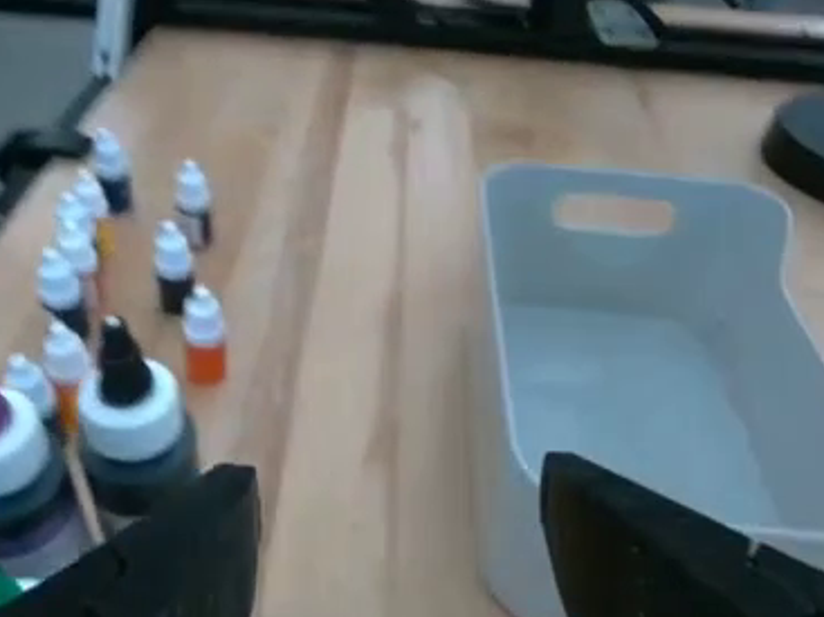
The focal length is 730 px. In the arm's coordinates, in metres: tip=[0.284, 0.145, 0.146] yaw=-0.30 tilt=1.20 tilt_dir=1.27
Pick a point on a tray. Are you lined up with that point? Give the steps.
Tray: at (667, 398)
Going straight down, the gripper lands: below the image
Offset right in the image: about 0.146 m
Offset up in the image: about 0.175 m
Image right, in the arm's axes = (cos(yaw), sin(yaw)) = (cos(-0.30), sin(-0.30)) = (0.955, -0.296)
Image up, in the arm's axes = (-sin(yaw), cos(yaw)) = (0.296, 0.955)
Move = offset right * image right + offset up * image up = 0.146 * (0.955, -0.296) + 0.175 * (0.296, 0.955) = (0.191, 0.124) m
Goal = tip + move = (0.284, 0.145) + (0.191, 0.124) = (0.475, 0.269) m
Distance to move = sqrt(0.191^2 + 0.124^2) = 0.228 m
Lined up (within 0.02 m)? 0.228 >= 0.02, so no
